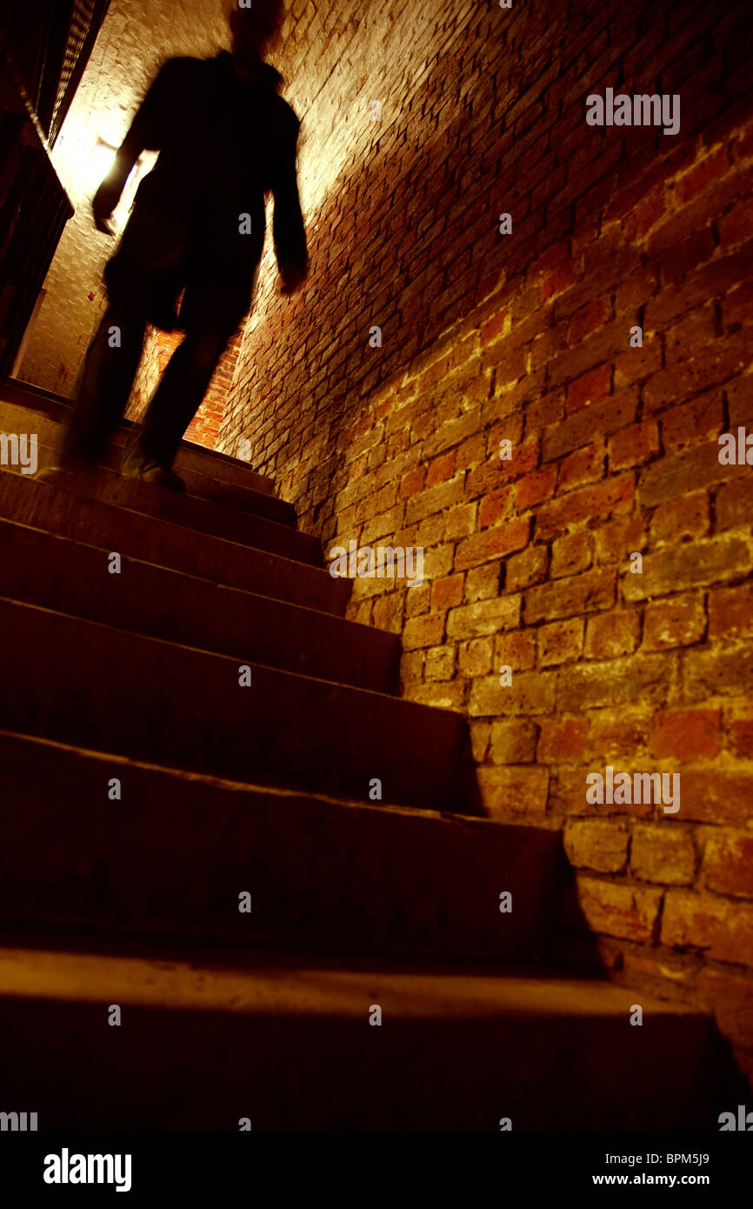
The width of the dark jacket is 0.49 metres.
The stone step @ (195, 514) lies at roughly 2.48 metres from the camera.
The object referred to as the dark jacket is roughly 0.84 metres long.
